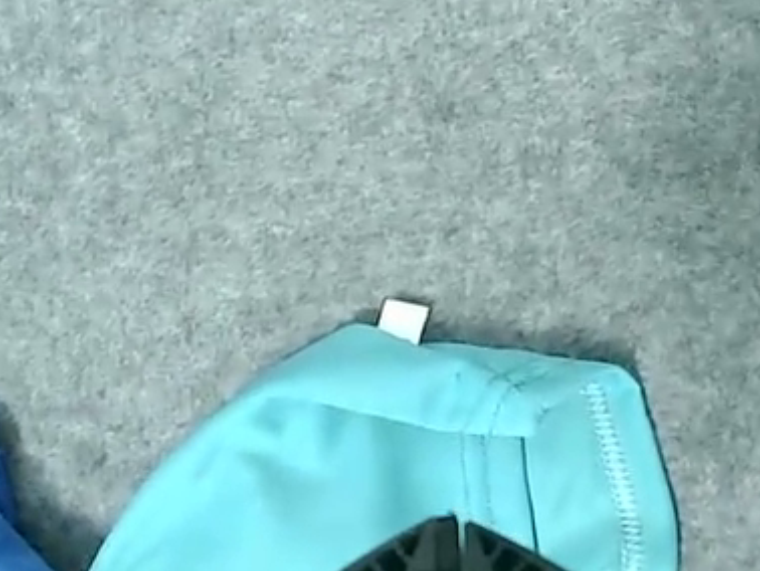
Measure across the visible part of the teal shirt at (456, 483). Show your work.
True span: about 15.4 cm
Endpoints: (110, 535), (659, 454)
Apparent span = sqrt((659 - 110)^2 + (535 - 454)^2) = 555 px
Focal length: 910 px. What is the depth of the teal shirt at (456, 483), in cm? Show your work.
Depth = focal length * true span / apparent span = 910 * 15.4 / 555 = 25.3 cm
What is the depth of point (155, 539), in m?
0.254
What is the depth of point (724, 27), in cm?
22.5
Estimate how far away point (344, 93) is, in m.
0.251
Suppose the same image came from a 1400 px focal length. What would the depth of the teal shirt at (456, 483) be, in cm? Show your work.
Depth = focal length * true span / apparent span = 1400 * 15.4 / 555 = 38.8 cm
